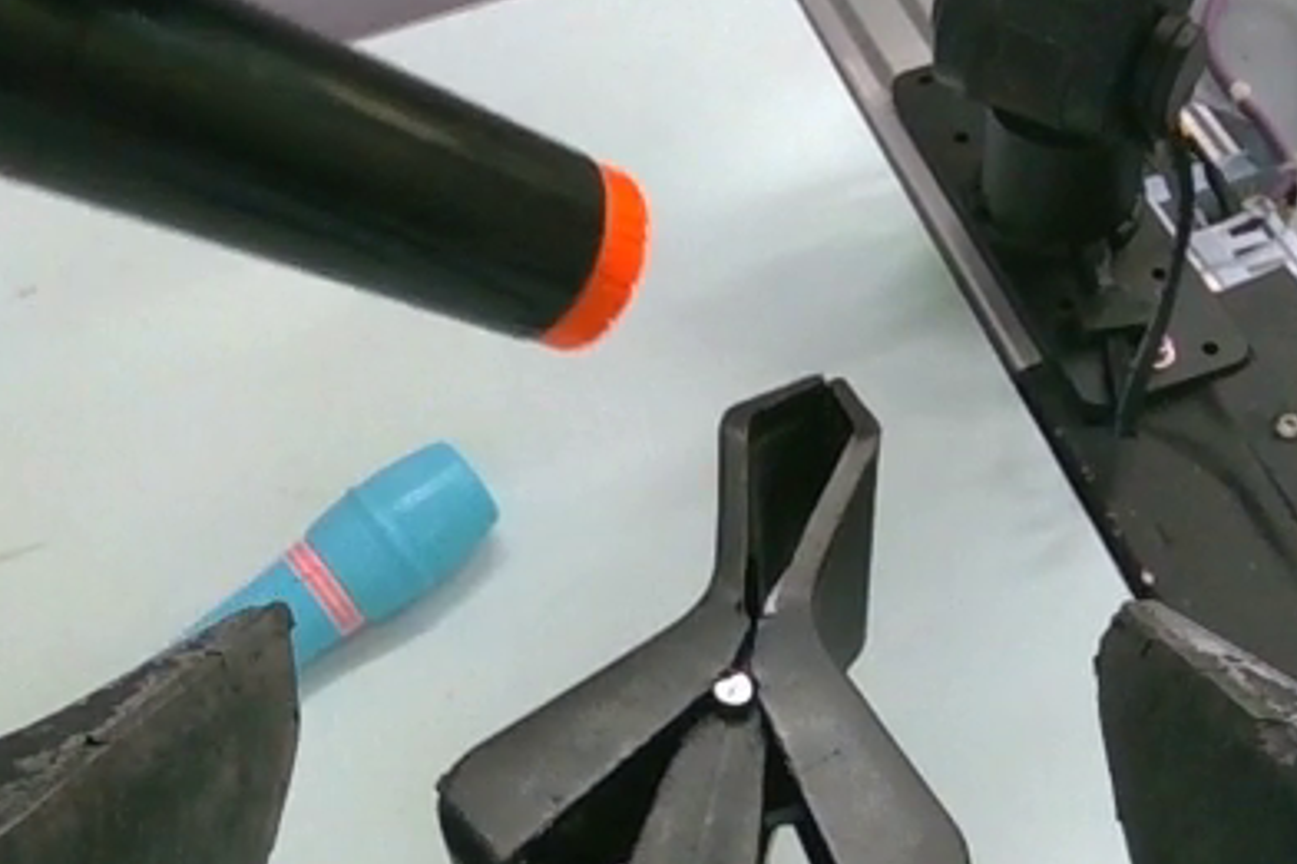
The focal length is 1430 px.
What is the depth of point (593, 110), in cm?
65.5
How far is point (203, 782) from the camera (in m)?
0.12
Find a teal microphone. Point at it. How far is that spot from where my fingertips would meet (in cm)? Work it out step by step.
Where the fingertips would meet: at (693, 648), depth ≈ 14.9 cm
Teal microphone: at (402, 531), depth ≈ 49.1 cm
Ahead = object depth − fingertip depth = 49.1 − 14.9 = 34.2 cm
Right of the fingertips ≈ -10.4 cm
Down from the fingertips ≈ 0.4 cm
Distance = √(ahead² + right² + down²) = √(34.2² + (-10.4)² + 0.4²) = 35.7 cm
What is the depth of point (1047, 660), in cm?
48.1
